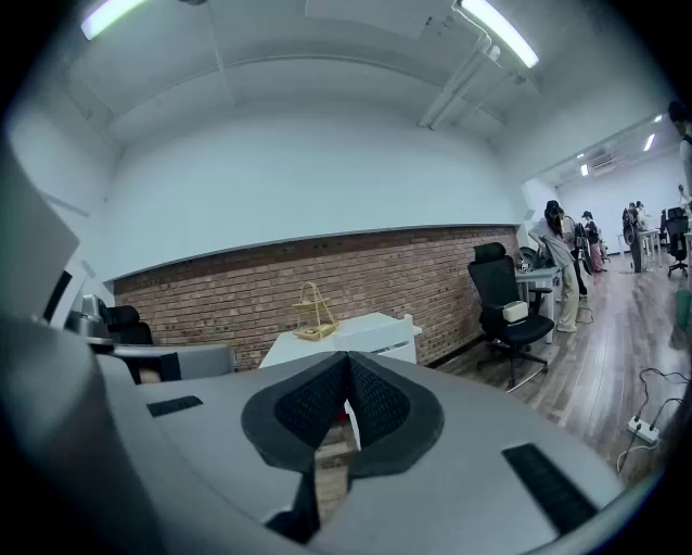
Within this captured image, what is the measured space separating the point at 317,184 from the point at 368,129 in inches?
35.48

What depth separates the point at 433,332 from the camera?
4.889 ft

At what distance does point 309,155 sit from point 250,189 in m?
0.574

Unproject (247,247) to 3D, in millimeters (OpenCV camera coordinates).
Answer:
(-721, -220, 1091)

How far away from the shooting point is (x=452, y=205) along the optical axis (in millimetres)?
1492

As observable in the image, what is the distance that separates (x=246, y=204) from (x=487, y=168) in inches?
125.61

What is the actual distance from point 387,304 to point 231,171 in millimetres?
1748

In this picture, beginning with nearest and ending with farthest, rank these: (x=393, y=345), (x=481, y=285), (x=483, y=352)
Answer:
(x=393, y=345) → (x=481, y=285) → (x=483, y=352)

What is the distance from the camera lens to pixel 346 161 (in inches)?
49.59

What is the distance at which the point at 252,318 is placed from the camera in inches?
46.00

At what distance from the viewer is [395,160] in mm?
1369

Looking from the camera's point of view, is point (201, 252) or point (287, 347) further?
point (201, 252)

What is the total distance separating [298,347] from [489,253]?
182.0 centimetres

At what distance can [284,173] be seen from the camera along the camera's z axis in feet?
3.743

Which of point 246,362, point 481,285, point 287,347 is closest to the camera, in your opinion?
point 287,347

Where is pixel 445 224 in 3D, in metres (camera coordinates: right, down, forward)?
(0.995, -0.529, 1.451)

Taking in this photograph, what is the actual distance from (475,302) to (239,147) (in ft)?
9.572

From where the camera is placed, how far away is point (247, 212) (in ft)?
3.531

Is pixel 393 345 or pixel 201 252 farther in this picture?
pixel 201 252

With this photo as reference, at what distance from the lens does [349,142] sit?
50.16 inches

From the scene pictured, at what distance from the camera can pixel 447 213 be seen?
1.467 meters

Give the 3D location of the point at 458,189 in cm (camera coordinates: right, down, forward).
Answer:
(129.9, -101.0, 153.5)

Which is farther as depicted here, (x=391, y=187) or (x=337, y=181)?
(x=391, y=187)
